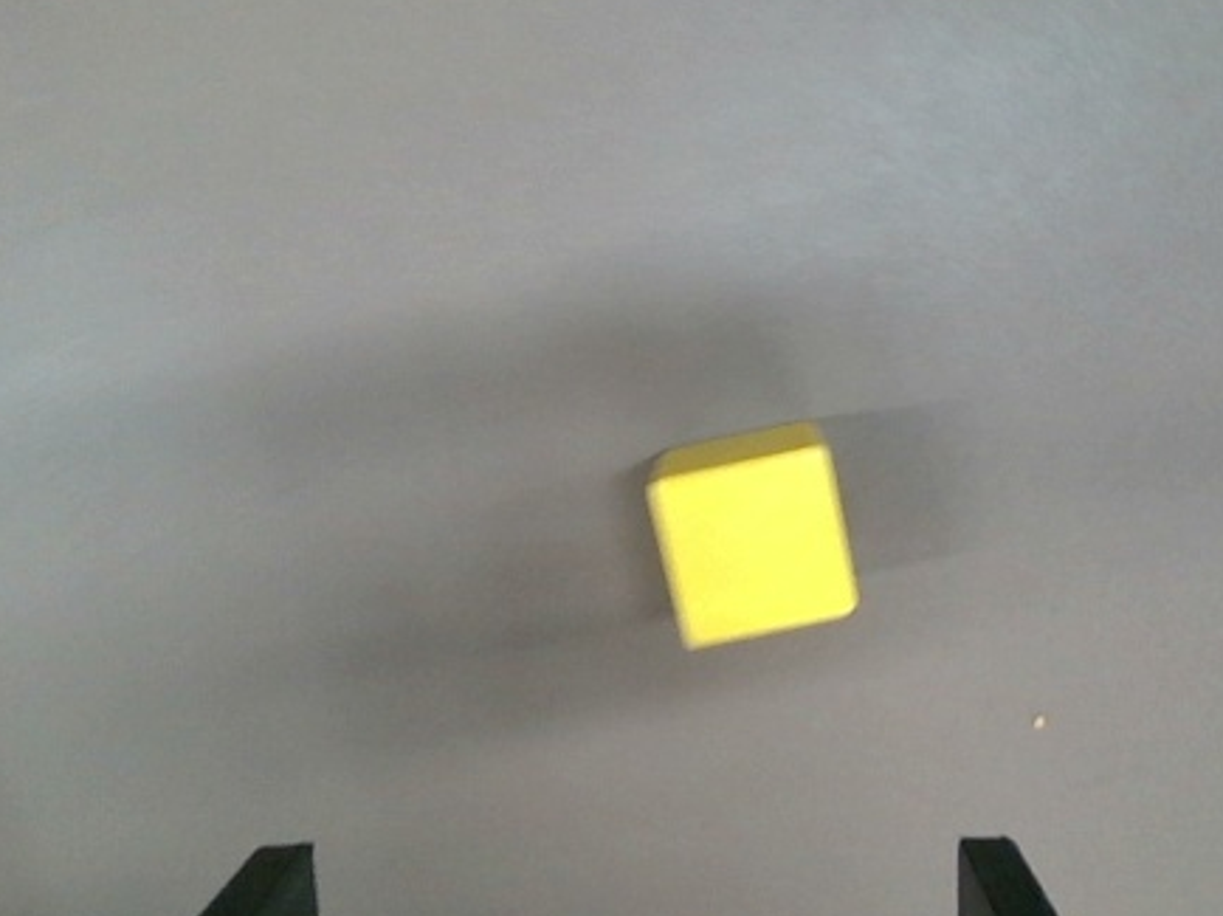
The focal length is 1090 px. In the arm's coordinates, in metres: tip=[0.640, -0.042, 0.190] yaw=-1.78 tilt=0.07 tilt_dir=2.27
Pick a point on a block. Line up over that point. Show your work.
Block: at (750, 534)
Going straight down, the gripper lands at: (691, 587)
Offset right in the image: about 0.017 m
Offset up in the image: about 0.015 m
Image right, in the arm's axes = (cos(yaw), sin(yaw)) = (cos(-1.78), sin(-1.78)) = (-0.208, -0.978)
Image up, in the arm's axes = (-sin(yaw), cos(yaw)) = (0.978, -0.208)
Move = offset right * image right + offset up * image up = 0.017 * (-0.208, -0.978) + 0.015 * (0.978, -0.208) = (0.011, -0.020) m
Target = tip + move = (0.640, -0.042) + (0.011, -0.020) = (0.651, -0.062) m
Length of the move = sqrt(0.011^2 + (-0.020)^2) = 0.023 m
Already lined up (within 0.02 m)? 0.023 >= 0.02, so no
